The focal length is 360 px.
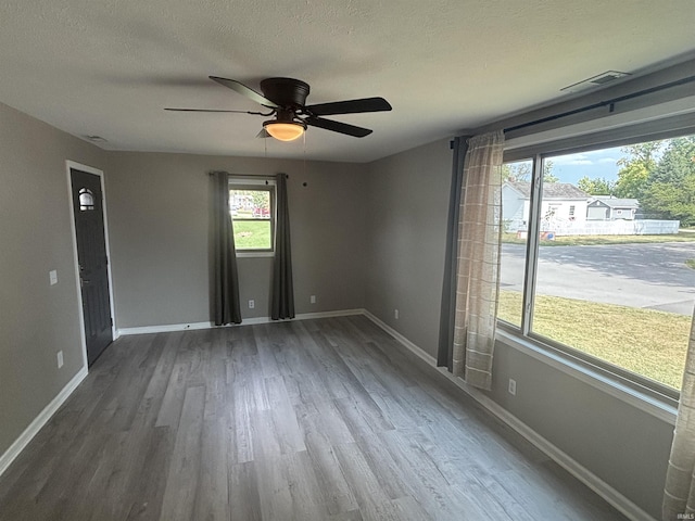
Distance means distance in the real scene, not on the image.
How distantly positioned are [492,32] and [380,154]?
3.31 meters

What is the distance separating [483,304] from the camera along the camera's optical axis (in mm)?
2990

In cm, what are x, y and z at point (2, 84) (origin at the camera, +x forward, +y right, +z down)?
(207, -199, -102)

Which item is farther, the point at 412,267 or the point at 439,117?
the point at 412,267

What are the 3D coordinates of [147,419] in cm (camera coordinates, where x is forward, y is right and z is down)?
(288, -161, 128)

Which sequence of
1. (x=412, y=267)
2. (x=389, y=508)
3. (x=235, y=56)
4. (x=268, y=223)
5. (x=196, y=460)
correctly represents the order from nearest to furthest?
(x=235, y=56) → (x=389, y=508) → (x=196, y=460) → (x=412, y=267) → (x=268, y=223)

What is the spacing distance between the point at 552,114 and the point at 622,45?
2.94 feet

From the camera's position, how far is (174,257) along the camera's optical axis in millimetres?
4855

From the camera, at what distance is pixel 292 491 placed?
84.9 inches

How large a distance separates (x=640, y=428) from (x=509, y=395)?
0.96 metres

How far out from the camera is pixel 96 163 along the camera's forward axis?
13.6ft

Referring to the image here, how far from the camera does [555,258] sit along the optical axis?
261cm

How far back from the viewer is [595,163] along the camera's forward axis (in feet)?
7.56

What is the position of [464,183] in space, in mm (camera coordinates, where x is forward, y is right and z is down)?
(3146, 1025, -672)

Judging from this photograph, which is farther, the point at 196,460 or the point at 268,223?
the point at 268,223

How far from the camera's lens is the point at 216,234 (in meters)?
4.89

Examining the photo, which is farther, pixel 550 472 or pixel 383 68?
pixel 550 472

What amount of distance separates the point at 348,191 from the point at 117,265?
3.31 m

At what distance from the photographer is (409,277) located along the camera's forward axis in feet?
14.5

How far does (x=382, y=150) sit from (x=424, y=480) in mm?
3474

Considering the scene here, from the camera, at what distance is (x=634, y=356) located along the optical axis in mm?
2109

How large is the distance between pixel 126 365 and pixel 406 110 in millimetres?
3820

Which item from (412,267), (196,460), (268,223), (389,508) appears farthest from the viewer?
(268,223)
